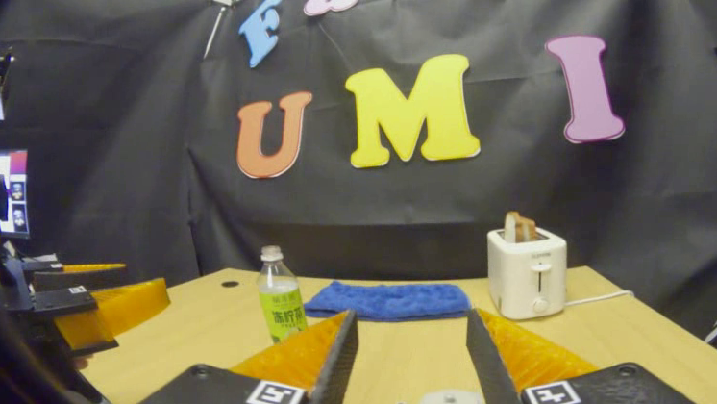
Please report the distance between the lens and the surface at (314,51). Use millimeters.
It's roughly 938 mm from the lens.
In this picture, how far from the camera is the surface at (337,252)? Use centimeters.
Looks like 86.0 cm.
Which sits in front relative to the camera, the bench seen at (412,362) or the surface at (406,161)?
The bench seen at (412,362) is in front.
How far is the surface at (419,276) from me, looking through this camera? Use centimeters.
I'd estimate 79.3 cm.
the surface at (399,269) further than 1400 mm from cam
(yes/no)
no
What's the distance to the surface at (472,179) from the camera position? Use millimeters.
That's 714 mm.
